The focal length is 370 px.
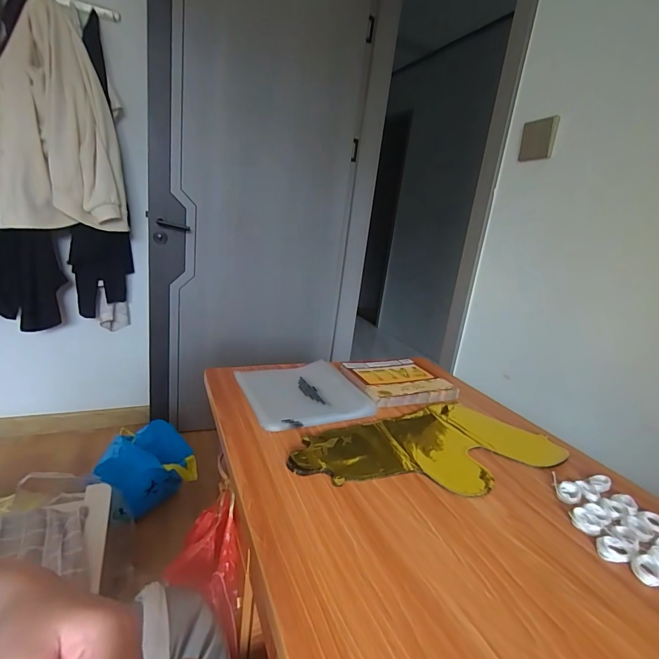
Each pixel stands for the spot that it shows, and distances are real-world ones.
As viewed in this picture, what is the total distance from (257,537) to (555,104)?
1038 mm

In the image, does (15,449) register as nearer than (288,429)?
No

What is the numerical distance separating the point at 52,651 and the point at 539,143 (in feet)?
3.518

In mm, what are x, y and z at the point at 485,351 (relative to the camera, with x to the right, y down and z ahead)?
(484, 70, 1162)

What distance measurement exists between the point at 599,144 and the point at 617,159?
0.186 ft

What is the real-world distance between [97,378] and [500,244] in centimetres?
181.6

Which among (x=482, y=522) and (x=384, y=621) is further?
(x=482, y=522)

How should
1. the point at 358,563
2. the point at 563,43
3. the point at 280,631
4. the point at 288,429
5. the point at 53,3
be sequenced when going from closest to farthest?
the point at 280,631 < the point at 358,563 < the point at 288,429 < the point at 563,43 < the point at 53,3

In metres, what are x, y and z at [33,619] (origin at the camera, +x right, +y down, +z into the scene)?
(-0.180, 0.177, 0.229)

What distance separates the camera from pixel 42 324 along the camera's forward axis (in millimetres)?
1461

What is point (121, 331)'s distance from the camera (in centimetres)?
173.4

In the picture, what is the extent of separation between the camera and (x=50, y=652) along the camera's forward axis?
0.216 meters

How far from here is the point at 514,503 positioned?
487 millimetres

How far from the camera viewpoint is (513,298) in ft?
3.574

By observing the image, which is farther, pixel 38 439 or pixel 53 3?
pixel 38 439

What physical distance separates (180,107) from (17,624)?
189.1 cm

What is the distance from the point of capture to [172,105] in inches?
66.89

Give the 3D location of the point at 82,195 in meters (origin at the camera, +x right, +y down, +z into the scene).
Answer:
(-0.867, -0.470, 1.299)

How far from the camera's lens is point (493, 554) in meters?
0.403

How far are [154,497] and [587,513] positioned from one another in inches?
51.24

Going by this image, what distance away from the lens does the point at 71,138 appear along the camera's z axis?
1251 millimetres

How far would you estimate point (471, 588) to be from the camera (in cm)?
36.3

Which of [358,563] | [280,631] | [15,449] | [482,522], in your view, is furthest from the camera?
[15,449]
